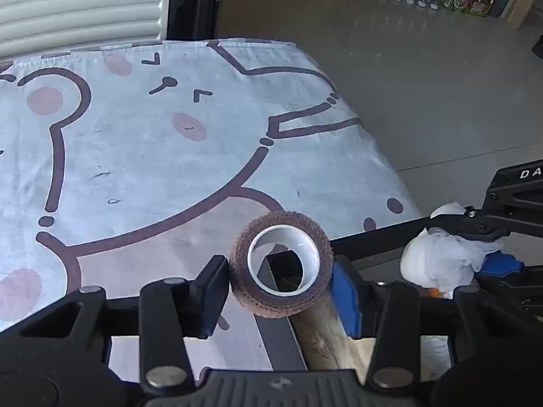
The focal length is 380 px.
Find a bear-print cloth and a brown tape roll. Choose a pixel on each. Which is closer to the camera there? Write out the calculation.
Bear-print cloth: at (24, 182), depth ≈ 30.6 cm
Brown tape roll: at (293, 230), depth ≈ 15.3 cm
Compare the depths: 15.3 < 30.6
Closer: brown tape roll
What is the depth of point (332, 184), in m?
0.38
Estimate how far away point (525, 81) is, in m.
1.14
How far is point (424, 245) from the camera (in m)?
0.23
